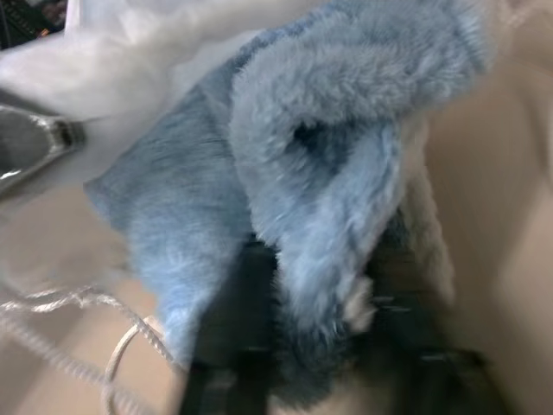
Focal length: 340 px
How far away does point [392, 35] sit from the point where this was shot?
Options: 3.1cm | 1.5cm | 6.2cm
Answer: 6.2cm
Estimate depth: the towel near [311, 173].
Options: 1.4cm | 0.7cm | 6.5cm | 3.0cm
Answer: 6.5cm
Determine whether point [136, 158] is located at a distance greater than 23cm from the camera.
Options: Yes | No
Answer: No
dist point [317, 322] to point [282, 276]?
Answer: 1.0cm.
